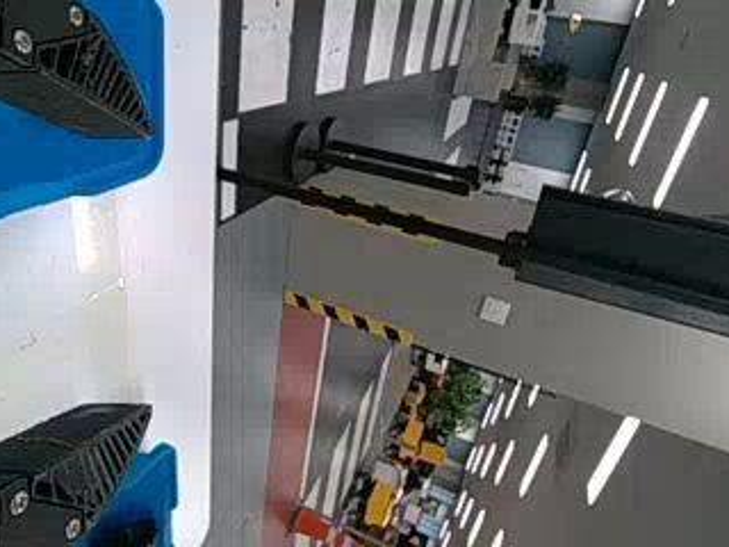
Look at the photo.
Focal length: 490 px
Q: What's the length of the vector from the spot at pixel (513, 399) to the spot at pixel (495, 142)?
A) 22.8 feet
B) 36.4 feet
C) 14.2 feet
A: A) 22.8 feet
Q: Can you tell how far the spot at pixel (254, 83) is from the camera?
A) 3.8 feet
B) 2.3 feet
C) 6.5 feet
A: C) 6.5 feet
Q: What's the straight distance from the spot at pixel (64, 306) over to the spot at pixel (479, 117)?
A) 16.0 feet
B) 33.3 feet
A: B) 33.3 feet
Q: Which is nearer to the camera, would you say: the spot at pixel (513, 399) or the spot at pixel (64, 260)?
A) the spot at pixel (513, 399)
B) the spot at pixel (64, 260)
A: B) the spot at pixel (64, 260)
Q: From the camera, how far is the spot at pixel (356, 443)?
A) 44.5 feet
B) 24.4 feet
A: B) 24.4 feet
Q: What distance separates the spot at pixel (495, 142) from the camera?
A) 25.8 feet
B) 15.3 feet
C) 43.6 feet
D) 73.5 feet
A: C) 43.6 feet
